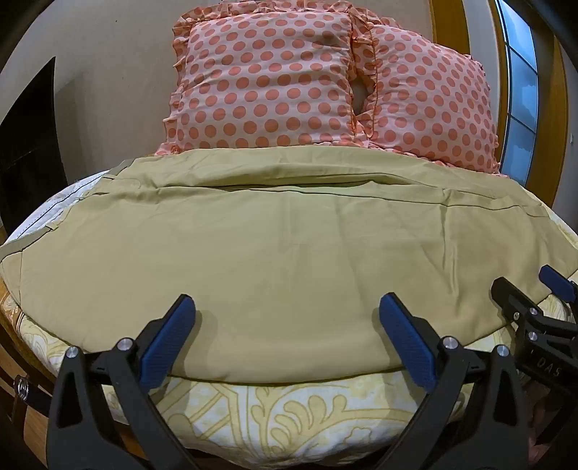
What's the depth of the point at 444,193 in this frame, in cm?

about 23.1 cm

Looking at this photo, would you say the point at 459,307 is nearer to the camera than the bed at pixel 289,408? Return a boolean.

false

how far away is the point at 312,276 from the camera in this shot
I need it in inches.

about 5.4 in

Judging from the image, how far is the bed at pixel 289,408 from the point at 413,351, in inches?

about 2.2 in

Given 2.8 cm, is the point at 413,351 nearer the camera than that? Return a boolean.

false

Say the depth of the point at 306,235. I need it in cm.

about 17.1 cm

